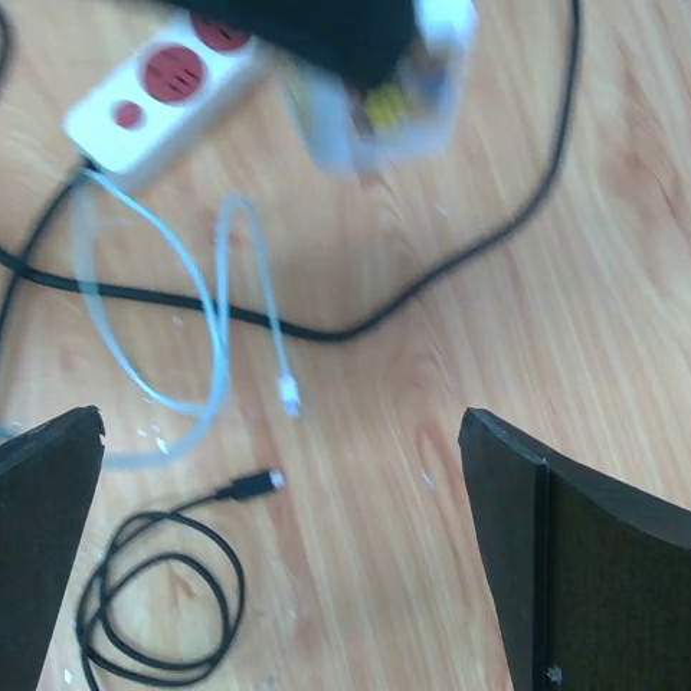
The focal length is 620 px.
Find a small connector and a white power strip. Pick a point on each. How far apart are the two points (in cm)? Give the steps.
Small connector: pixel (261, 482), depth ≈ 33.9 cm
White power strip: pixel (193, 71), depth ≈ 34.8 cm
Difference in the image plane ≈ 23.3 cm
Depth difference = 34.8 − 33.9 = 0.9 cm
Distance = √(difference in the image plane² + depth difference²) = √(23.3² + 0.9²) = 23.3 cm
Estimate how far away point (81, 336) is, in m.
0.347
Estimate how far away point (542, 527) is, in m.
0.100
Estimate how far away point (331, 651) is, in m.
0.335
